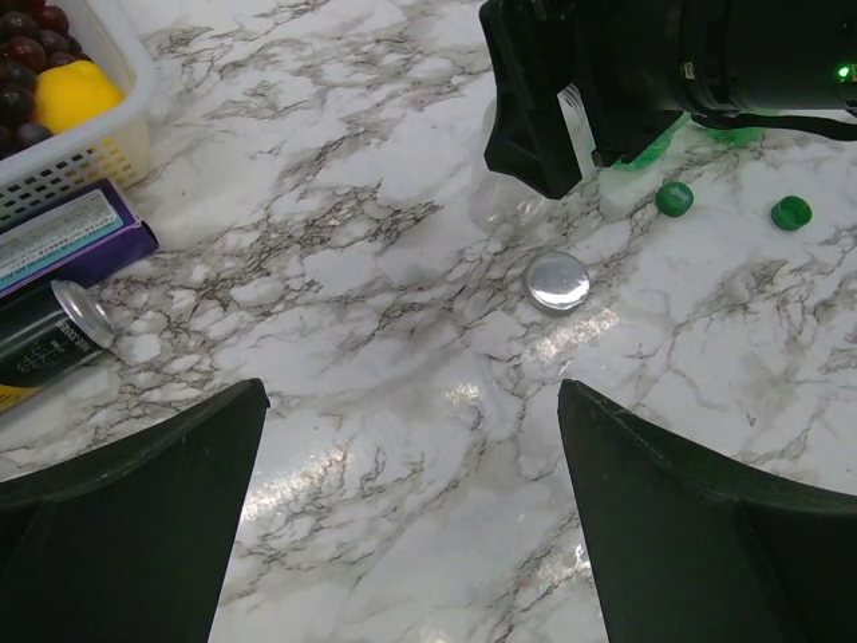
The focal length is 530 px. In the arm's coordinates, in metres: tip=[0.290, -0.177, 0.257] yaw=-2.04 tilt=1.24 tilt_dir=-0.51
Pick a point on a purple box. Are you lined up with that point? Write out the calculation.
Purple box: pixel (67, 241)
Spot straight below the gripper: (390, 473)
Gap right in the image ≈ -0.229 m
Gap up in the image ≈ 0.149 m
Image right, in the arm's axes = (cos(yaw), sin(yaw)) = (cos(-2.04), sin(-2.04)) = (-0.452, -0.892)
Image up, in the arm's axes = (-sin(yaw), cos(yaw)) = (0.892, -0.452)
Move = gap right × image right + gap up × image up = -0.229 × (-0.452, -0.892) + 0.149 × (0.892, -0.452) = (0.236, 0.137) m
Goal = tip + move = (0.290, -0.177) + (0.236, 0.137) = (0.526, -0.040) m
Distance to move = √(0.236² + 0.137²) = 0.273 m
Lined up (within 0.02 m)? 0.273 ≥ 0.02, so no
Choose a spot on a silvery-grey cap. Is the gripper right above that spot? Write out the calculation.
Silvery-grey cap: pixel (556, 281)
Spot straight below the gripper: (390, 473)
Gap right in the image ≈ 0.130 m
Gap up in the image ≈ 0.149 m
Image right, in the arm's axes = (cos(yaw), sin(yaw)) = (cos(-2.04), sin(-2.04)) = (-0.452, -0.892)
Image up, in the arm's axes = (-sin(yaw), cos(yaw)) = (0.892, -0.452)
Move = gap right × image right + gap up × image up = 0.130 × (-0.452, -0.892) + 0.149 × (0.892, -0.452) = (0.074, -0.183) m
Goal = tip + move = (0.290, -0.177) + (0.074, -0.183) = (0.364, -0.360) m
Distance to move = √(0.074² + (-0.183)²) = 0.197 m
Lined up (within 0.02 m)? 0.197 ≥ 0.02, so no
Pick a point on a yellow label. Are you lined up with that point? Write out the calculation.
Yellow label: pixel (12, 397)
Spot straight below the gripper: (390, 473)
Gap right in the image ≈ -0.245 m
Gap up in the image ≈ 0.042 m
Image right, in the arm's axes = (cos(yaw), sin(yaw)) = (cos(-2.04), sin(-2.04)) = (-0.452, -0.892)
Image up, in the arm's axes = (-sin(yaw), cos(yaw)) = (0.892, -0.452)
Move = gap right × image right + gap up × image up = -0.245 × (-0.452, -0.892) + 0.042 × (0.892, -0.452) = (0.148, 0.200) m
Goal = tip + move = (0.290, -0.177) + (0.148, 0.200) = (0.438, 0.023) m
Distance to move = √(0.148² + 0.200²) = 0.249 m
Lined up (within 0.02 m)? 0.249 ≥ 0.02, so no
